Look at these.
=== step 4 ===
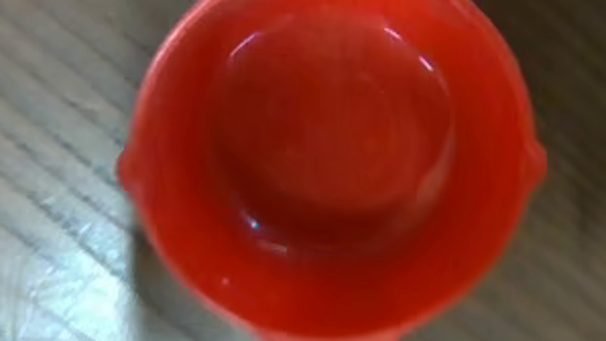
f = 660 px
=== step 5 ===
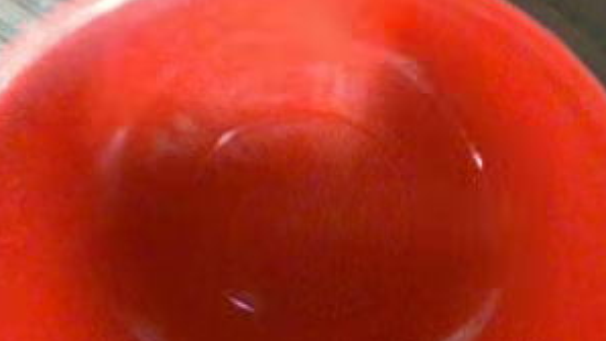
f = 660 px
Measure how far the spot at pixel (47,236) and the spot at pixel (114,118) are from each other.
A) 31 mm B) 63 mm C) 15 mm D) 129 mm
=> C
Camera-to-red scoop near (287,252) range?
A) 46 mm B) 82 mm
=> B
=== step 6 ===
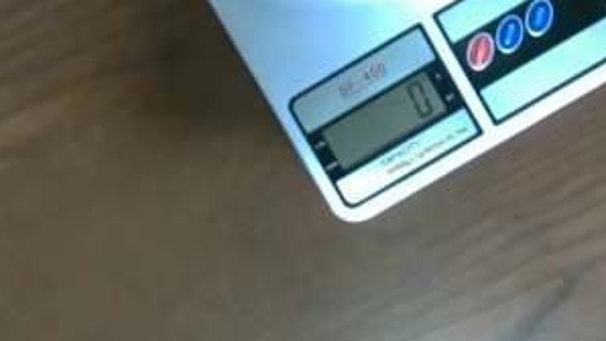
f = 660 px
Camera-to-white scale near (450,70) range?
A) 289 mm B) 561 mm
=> A
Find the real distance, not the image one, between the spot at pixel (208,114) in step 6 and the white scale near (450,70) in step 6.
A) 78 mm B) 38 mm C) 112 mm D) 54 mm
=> C
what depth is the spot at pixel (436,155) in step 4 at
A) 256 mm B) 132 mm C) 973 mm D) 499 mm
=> B
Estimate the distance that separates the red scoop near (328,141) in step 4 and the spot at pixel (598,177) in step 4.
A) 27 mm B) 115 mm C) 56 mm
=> C
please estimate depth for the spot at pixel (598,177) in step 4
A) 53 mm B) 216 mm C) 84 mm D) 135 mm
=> D
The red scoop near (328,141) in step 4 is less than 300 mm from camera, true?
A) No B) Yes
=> B
